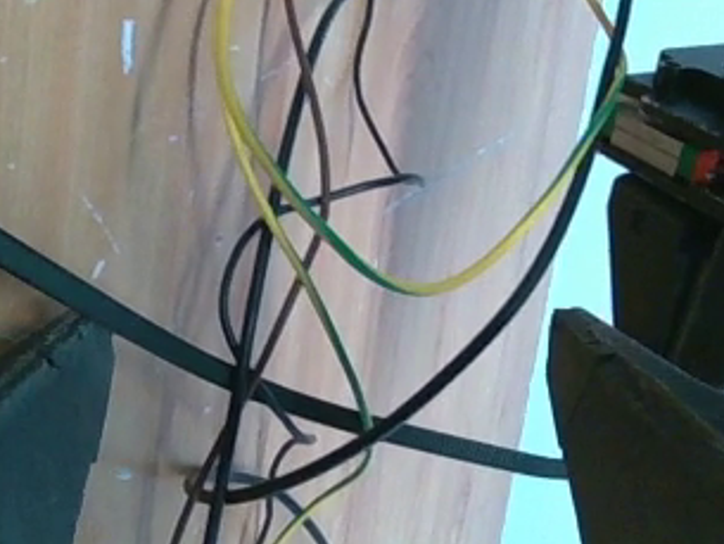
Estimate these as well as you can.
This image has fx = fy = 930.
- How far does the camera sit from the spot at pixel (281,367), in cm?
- 24.1 cm
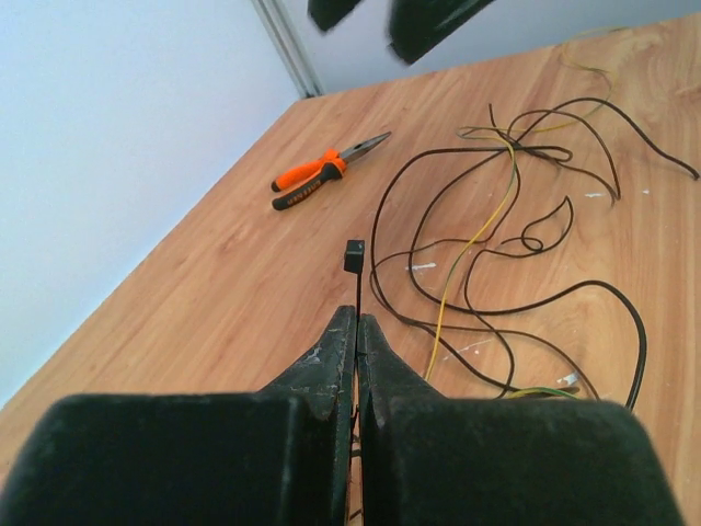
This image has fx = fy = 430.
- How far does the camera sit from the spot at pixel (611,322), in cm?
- 24.8 cm
